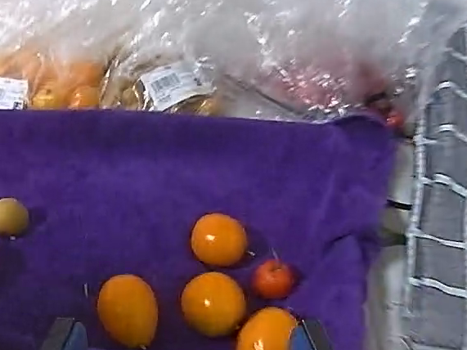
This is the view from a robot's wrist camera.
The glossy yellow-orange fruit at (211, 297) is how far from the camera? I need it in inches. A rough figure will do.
10 in
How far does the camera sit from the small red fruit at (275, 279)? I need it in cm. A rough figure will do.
28 cm
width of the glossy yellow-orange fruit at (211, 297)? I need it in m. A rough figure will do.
0.03 m
